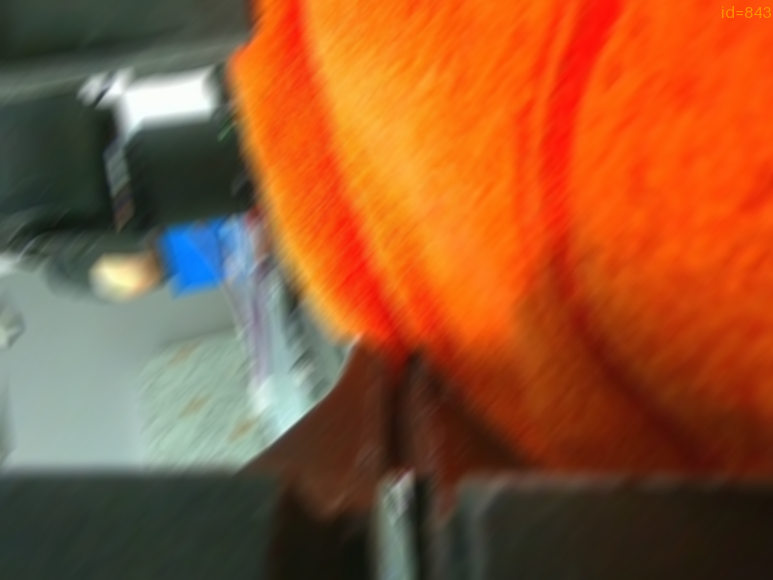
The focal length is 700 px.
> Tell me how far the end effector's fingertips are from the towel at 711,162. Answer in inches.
~3.8 inches
